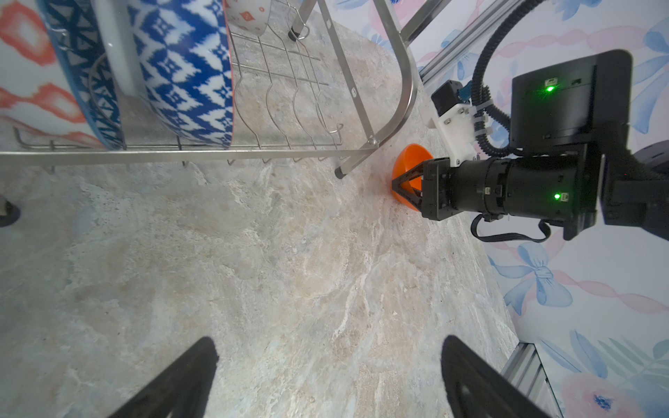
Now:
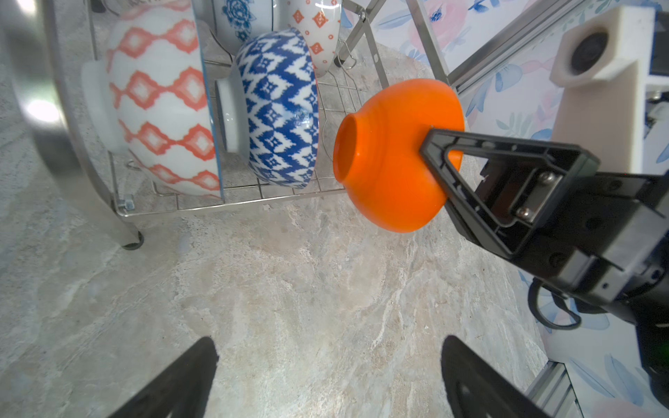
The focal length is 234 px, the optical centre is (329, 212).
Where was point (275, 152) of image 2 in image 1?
[174, 81]
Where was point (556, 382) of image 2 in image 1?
[528, 363]
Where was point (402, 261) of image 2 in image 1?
[367, 244]
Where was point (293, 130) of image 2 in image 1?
[193, 49]
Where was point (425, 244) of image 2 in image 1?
[392, 227]
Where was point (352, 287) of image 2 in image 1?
[309, 272]
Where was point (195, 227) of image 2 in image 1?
[101, 201]
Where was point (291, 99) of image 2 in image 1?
[185, 6]
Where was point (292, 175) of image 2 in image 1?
[206, 119]
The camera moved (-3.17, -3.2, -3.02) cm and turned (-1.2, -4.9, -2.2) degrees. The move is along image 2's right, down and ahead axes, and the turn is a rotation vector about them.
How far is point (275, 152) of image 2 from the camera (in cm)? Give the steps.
Same point in image 1: (174, 81)
Lens distortion: small, but non-square pixels can throw off triangulation
Depth by eye ~ 15.9 cm
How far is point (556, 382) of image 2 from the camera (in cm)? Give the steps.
Same point in image 1: (528, 363)
Lens distortion: small, but non-square pixels can throw off triangulation
Depth by eye ~ 51.2 cm
